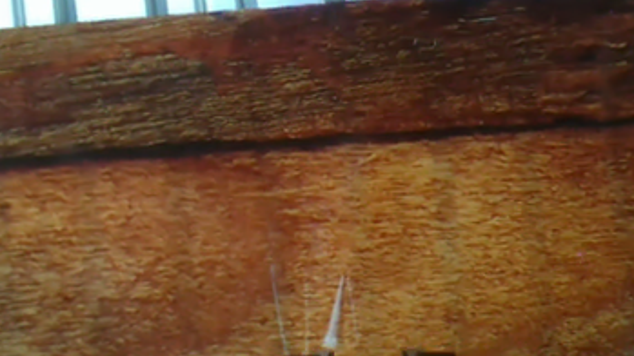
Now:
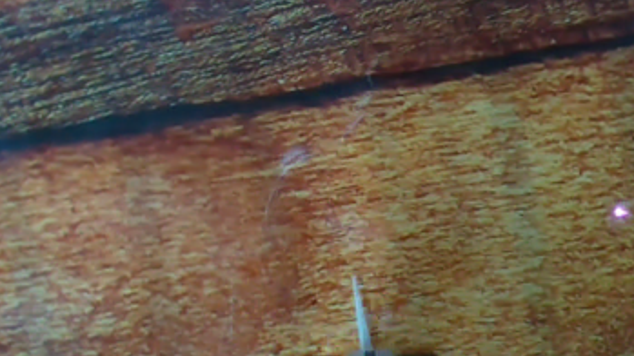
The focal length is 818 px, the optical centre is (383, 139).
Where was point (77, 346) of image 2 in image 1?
[121, 303]
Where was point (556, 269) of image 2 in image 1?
[468, 284]
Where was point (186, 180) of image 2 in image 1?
[211, 193]
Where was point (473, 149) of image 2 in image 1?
[417, 192]
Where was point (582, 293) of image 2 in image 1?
[485, 303]
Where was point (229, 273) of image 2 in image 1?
[235, 262]
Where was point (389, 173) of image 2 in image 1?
[356, 203]
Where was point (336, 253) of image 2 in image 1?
[312, 256]
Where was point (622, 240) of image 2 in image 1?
[516, 268]
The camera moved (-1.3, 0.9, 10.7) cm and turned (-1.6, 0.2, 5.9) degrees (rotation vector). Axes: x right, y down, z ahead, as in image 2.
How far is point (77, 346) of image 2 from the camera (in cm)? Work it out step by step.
Same point in image 1: (121, 303)
Lens distortion: small
Without the rotation = (121, 303) rotated by (1.6, -0.2, -5.9) degrees = (136, 306)
Shift in x = 136 - 77 = 59 px
Pixels from centre = 136 - 383 = -247 px
Depth = (focal length · move right - pixels from centre · move ahead) / shift = (818 · (-1.3) - (-247) · 10.7) / 59 = (-1063.4 - (-2642.9)) / 59 = 1579.5 / 59 = 26.8 cm
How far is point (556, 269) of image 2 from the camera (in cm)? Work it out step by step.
Same point in image 1: (468, 284)
Lens distortion: small
Without the rotation = (468, 284) rotated by (1.6, -0.2, -5.9) degrees = (478, 251)
Shift in x = 478 - 556 = -78 px
Pixels from centre = 478 - 383 = 95 px
Depth = (focal length · move right - pixels from centre · move ahead) / shift = (818 · (-1.3) - 95 · 10.7) / (-78) = (-1063.4 - 1016.5) / (-78) = -2079.9 / (-78) = 26.7 cm
